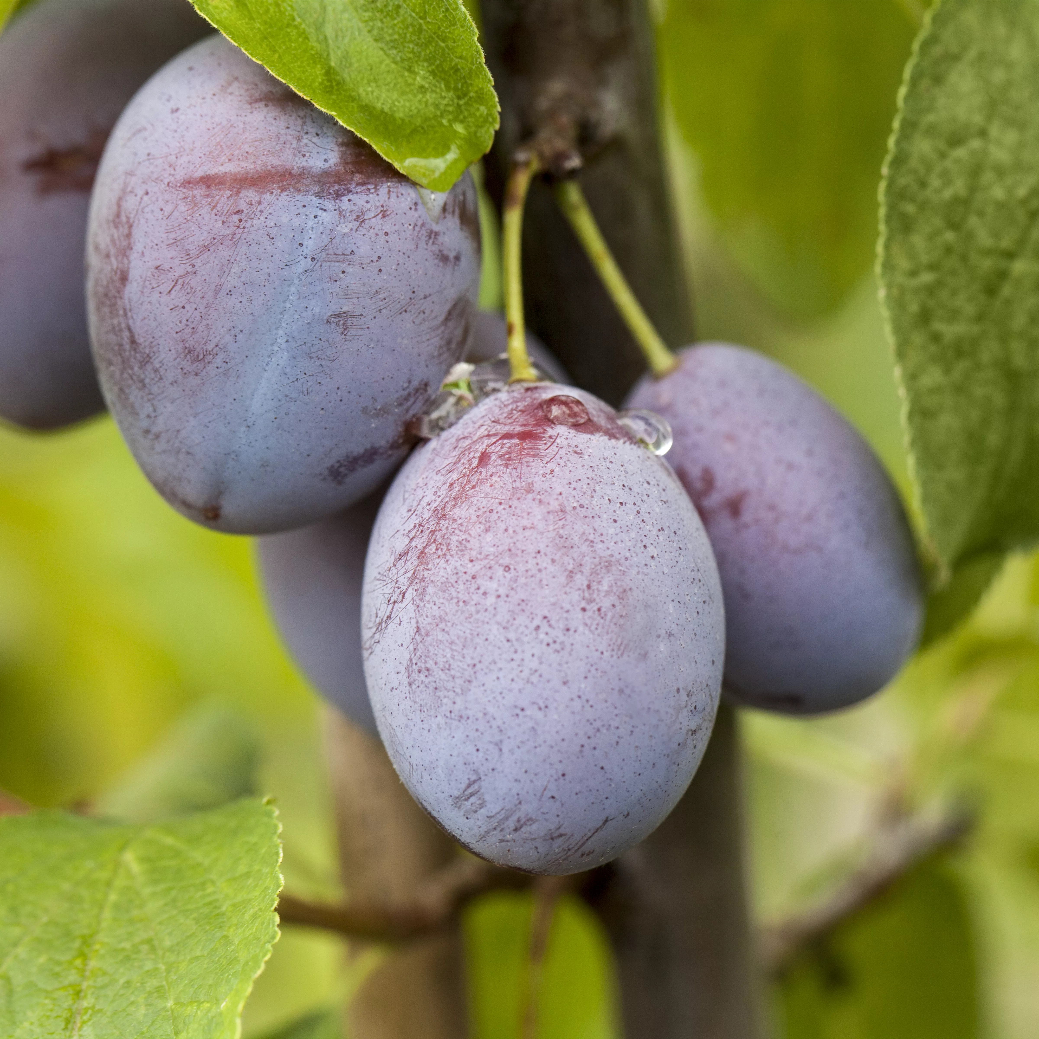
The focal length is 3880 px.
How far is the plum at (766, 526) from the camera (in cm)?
40.2
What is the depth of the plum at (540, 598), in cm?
37.1
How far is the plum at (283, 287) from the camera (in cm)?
38.2
